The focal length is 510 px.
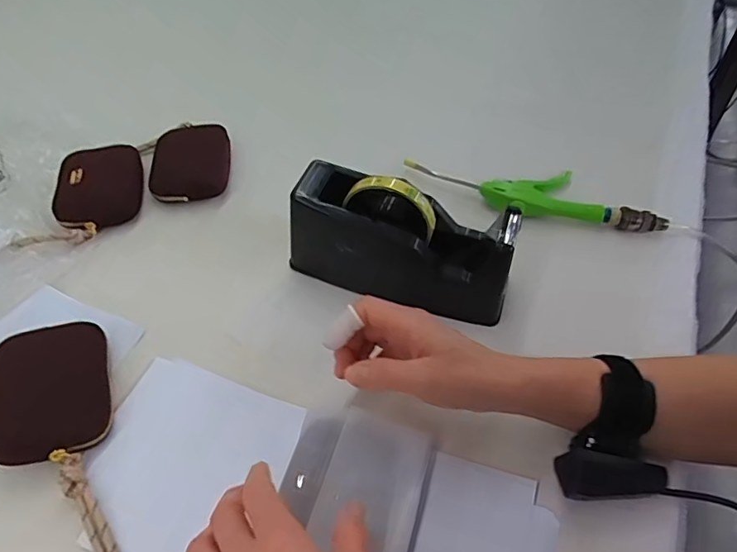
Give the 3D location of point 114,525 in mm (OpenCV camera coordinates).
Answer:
(-170, 168, 340)

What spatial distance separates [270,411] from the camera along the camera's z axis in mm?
399

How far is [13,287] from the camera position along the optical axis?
45.0 centimetres

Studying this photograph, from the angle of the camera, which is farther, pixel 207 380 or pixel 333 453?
pixel 207 380

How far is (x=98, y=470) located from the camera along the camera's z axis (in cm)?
36.2

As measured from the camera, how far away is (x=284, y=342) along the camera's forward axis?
1.464ft

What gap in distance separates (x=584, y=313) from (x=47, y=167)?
1.993 ft

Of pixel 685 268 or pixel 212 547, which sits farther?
pixel 685 268

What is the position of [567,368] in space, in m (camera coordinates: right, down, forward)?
(0.138, 0.064, 0.353)

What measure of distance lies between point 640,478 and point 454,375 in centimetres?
15.0

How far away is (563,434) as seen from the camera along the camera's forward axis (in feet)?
1.283

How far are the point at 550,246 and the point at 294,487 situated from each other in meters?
0.353

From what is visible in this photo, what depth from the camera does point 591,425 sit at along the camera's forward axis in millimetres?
359

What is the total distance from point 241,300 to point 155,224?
0.134 m

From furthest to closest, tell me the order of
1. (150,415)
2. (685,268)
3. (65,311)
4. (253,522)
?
(685,268) → (65,311) → (150,415) → (253,522)

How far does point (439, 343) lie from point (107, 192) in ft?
1.264

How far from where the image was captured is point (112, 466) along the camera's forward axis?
0.364 meters

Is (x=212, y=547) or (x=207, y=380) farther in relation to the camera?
(x=207, y=380)

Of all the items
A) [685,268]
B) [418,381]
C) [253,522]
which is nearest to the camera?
[253,522]

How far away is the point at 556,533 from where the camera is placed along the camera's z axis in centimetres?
35.0

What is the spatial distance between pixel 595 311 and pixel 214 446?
0.398 m

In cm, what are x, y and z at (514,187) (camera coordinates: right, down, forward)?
(15.1, -9.2, 52.9)

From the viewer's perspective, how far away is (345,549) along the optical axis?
10.34 inches
